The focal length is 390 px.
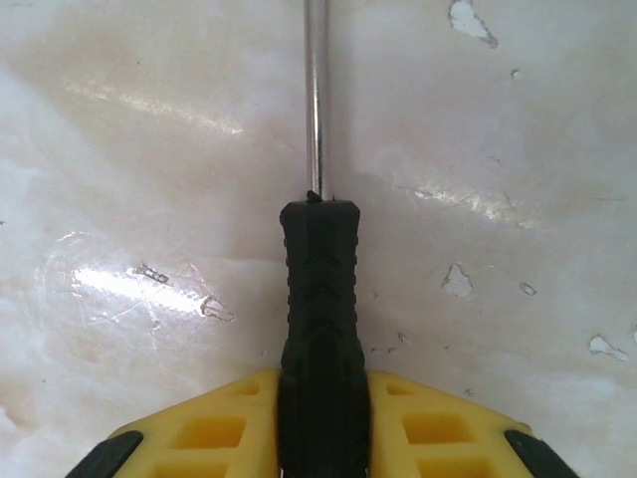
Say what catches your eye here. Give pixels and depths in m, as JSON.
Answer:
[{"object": "worktop", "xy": [119, 149], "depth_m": 0.083}, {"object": "screwdriver", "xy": [318, 289], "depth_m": 0.074}]

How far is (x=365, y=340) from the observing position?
9.1 cm

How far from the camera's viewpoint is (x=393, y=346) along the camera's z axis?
0.301ft

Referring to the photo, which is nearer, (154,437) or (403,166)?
(154,437)

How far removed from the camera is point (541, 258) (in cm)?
8.7

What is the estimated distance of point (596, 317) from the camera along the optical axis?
9.0cm

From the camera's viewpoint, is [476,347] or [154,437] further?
[476,347]

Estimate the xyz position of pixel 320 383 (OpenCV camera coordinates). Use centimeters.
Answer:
(0.0, 2.6, 7.4)

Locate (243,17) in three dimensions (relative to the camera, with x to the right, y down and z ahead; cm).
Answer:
(-1.5, -4.5, 7.7)

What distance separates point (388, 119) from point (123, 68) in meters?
0.055

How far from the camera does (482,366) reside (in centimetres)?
9.3

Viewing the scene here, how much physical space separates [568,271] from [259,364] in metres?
0.074

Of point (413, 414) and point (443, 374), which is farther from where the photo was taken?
point (443, 374)

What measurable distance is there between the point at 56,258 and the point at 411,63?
0.290ft

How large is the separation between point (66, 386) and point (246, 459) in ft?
0.210

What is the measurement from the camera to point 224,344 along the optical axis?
9.2cm

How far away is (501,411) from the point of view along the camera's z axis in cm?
9.5

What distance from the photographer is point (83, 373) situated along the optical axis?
94 millimetres
